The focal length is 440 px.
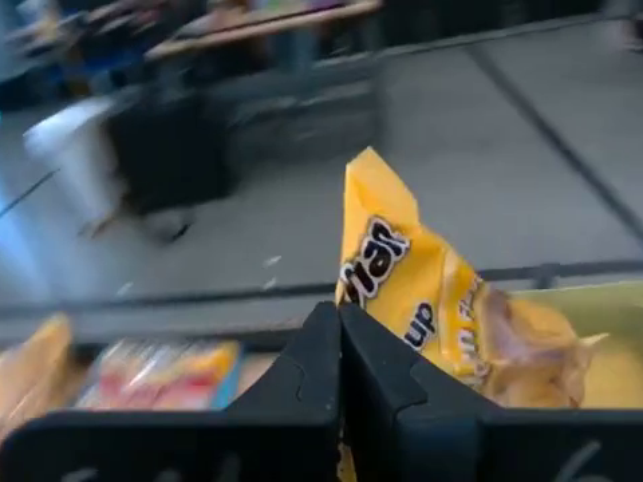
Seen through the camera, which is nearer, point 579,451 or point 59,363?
point 579,451

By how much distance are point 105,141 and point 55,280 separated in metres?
0.762

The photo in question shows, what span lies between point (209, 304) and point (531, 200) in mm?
1499

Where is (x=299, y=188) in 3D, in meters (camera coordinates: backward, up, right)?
(-2.482, 0.301, -0.129)

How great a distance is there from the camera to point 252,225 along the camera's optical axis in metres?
2.236

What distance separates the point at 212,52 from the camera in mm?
2441

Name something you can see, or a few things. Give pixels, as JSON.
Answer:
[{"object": "wrapper", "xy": [373, 312]}]

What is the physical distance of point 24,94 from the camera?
4.454 metres

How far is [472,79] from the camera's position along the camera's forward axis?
3.402 m

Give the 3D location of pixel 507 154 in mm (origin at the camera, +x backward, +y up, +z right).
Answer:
(-2391, 465, 995)

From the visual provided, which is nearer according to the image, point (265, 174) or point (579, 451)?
point (579, 451)

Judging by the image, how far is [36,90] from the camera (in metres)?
4.419

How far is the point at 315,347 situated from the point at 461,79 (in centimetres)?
376.2

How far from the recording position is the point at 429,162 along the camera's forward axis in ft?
8.063

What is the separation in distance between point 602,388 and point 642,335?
0.173 feet

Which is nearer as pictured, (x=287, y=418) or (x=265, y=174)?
(x=287, y=418)

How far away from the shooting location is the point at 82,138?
2.274 meters

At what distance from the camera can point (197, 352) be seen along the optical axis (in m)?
0.378
